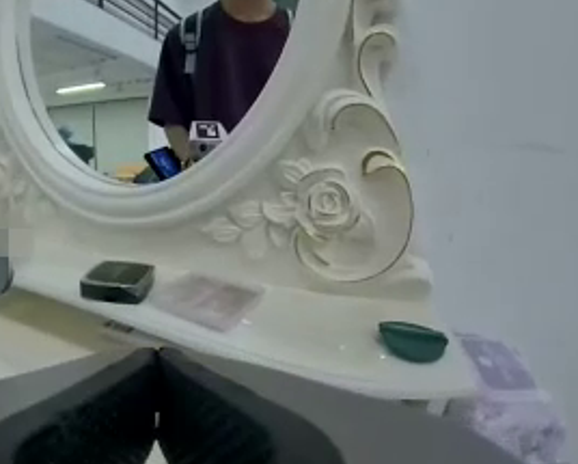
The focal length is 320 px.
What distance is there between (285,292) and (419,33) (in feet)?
0.99

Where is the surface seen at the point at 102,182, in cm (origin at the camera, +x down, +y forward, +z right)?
(-6.3, 37.6, -24.0)

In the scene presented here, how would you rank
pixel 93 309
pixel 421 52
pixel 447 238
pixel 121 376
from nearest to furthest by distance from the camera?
pixel 121 376 → pixel 93 309 → pixel 421 52 → pixel 447 238

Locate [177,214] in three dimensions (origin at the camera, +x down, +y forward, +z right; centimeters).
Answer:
(-1.8, 35.3, -12.2)

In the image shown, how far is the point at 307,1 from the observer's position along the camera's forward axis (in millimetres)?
296

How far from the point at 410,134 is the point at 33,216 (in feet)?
1.71

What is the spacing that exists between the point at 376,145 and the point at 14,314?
0.51 metres

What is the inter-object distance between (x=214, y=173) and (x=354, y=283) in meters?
0.18

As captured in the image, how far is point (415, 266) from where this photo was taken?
0.35 meters

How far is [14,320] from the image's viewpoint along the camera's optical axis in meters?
0.34

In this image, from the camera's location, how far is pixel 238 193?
35.2 centimetres

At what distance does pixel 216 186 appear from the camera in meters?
0.34

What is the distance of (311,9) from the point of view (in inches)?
11.66

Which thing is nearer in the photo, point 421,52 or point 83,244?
point 421,52

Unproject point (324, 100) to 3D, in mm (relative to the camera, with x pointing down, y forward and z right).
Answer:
(-125, 315, 39)

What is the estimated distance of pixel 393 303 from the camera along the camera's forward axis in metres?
0.36

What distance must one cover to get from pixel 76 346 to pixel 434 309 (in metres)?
0.40

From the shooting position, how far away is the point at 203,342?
0.850 ft

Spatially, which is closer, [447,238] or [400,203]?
[400,203]

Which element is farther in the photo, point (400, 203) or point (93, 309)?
point (400, 203)

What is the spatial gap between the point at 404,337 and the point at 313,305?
0.09m

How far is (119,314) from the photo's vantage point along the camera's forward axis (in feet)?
0.90

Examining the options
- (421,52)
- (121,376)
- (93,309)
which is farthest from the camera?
(421,52)
